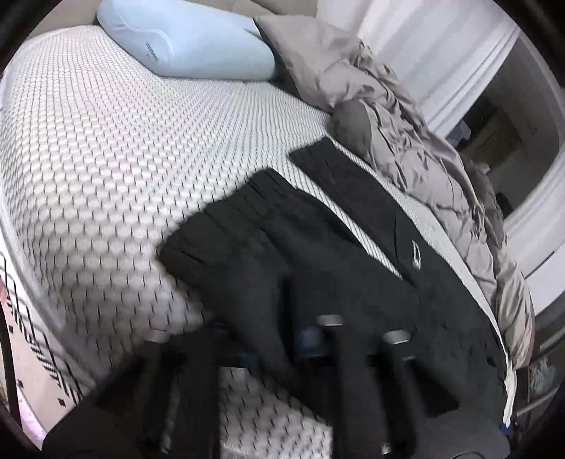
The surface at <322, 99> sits 63.4cm from the camera.
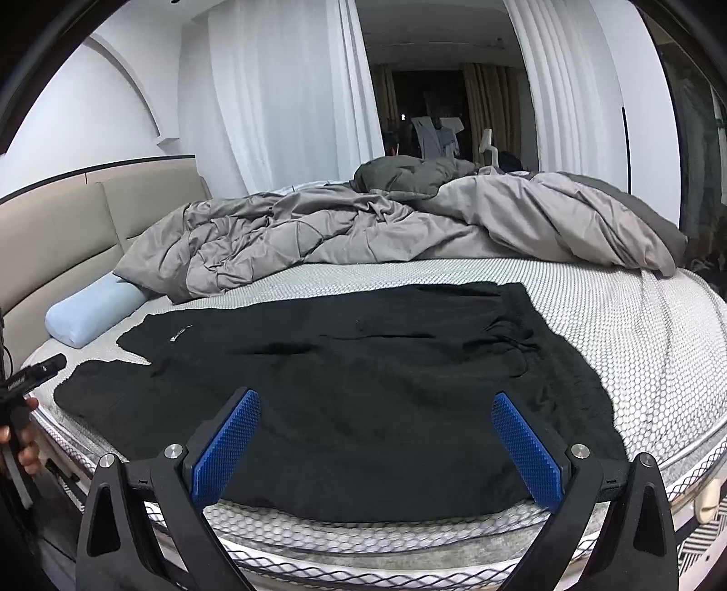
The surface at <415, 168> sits 82.5cm from the camera.
